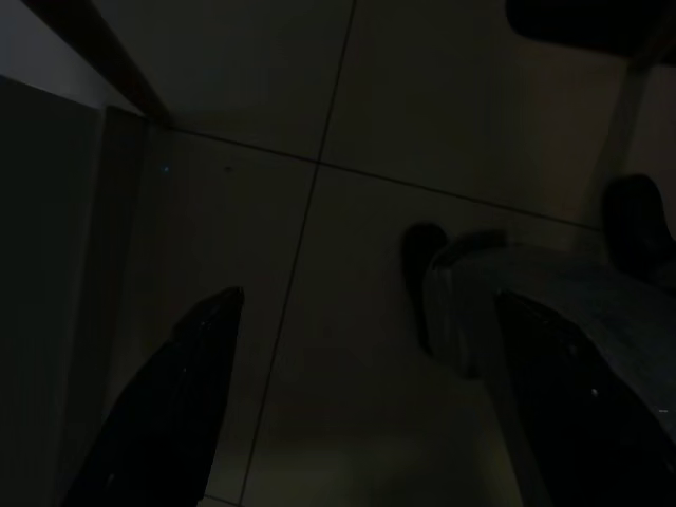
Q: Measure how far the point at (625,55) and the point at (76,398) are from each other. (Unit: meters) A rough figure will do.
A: about 0.93 m
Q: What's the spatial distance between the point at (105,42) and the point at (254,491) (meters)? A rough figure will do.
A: about 0.67 m
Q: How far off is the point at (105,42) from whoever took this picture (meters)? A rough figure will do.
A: about 0.42 m
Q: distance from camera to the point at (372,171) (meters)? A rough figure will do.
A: about 0.61 m
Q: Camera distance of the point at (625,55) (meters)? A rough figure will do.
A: about 0.57 m
